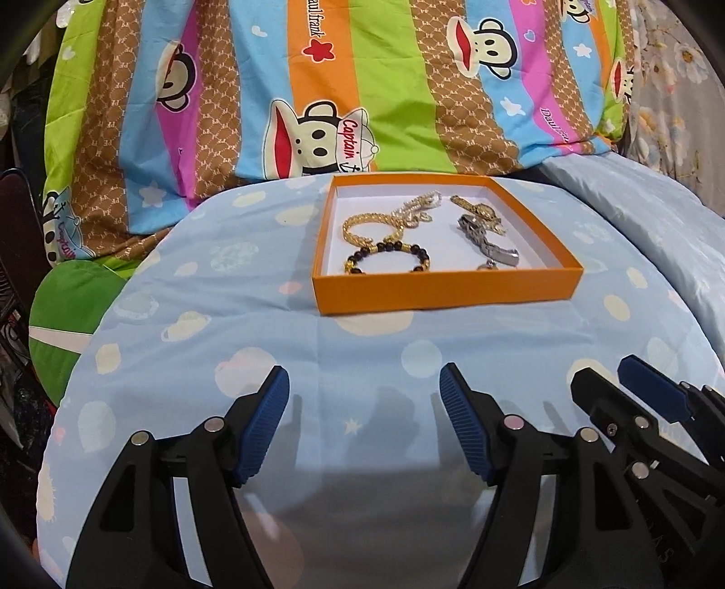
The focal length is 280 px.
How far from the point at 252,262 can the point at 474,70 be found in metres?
0.630

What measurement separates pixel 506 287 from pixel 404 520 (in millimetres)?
156

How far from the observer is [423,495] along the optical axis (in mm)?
102

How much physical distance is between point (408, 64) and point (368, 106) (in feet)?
0.475

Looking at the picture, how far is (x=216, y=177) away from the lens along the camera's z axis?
0.456 m

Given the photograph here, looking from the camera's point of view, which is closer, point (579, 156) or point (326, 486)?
point (326, 486)

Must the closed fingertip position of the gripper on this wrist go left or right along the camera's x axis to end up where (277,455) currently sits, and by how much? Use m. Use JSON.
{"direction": "left", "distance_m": 0.043}

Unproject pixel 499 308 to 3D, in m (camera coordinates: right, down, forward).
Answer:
(0.099, 0.011, 0.184)

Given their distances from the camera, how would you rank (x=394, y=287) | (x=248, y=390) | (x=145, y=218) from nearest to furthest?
(x=248, y=390)
(x=394, y=287)
(x=145, y=218)

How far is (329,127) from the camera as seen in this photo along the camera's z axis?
17.68 inches

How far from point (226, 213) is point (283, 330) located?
237 millimetres

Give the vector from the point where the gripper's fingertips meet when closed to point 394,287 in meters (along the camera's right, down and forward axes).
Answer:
(0.021, -0.039, 0.042)

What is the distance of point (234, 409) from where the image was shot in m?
0.083

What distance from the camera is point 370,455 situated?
12.0 centimetres

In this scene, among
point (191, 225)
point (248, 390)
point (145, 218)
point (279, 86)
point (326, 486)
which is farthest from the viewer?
point (145, 218)

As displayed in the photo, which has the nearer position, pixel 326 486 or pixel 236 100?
pixel 326 486

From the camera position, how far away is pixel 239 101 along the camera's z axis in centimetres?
42.3

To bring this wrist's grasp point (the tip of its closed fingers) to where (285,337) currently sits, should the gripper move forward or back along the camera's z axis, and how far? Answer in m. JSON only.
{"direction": "forward", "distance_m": 0.048}

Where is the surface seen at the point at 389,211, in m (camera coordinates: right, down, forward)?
(0.031, -0.092, 0.301)

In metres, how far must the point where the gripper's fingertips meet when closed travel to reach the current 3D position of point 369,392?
0.025

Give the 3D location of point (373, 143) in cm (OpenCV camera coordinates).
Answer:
(2.1, -28.7, 47.7)

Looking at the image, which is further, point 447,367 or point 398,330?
point 398,330

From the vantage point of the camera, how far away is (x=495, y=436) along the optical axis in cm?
6.9

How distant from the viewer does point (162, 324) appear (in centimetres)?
18.9

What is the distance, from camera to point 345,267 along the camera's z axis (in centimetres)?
22.0

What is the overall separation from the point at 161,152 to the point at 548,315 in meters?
0.682

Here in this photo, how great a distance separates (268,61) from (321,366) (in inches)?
21.72
